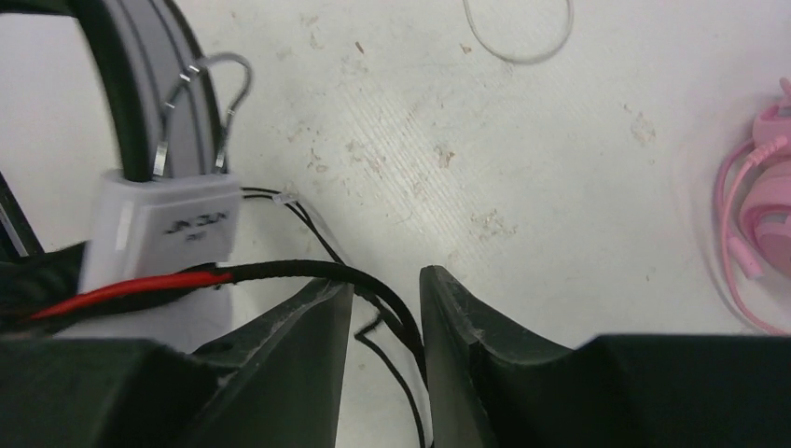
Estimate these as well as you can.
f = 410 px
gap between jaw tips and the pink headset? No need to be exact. Approximately 279 millimetres
